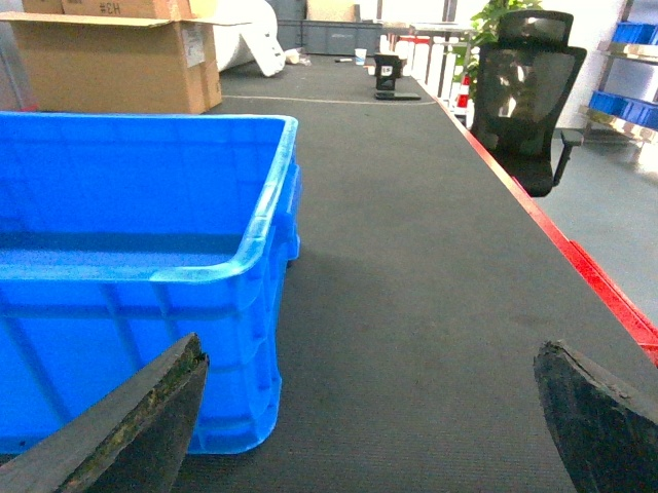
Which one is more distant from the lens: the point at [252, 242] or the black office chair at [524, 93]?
The black office chair at [524, 93]
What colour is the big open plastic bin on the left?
The bin is bright blue.
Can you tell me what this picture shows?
A blue plastic bin sits on a dark grey work surface with a red strip along its right edge, with cardboard boxes and a black office chair in the background.
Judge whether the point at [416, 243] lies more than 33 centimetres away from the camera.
Yes
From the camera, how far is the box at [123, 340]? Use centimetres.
23.6 centimetres
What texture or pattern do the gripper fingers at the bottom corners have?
Fine ridged lines
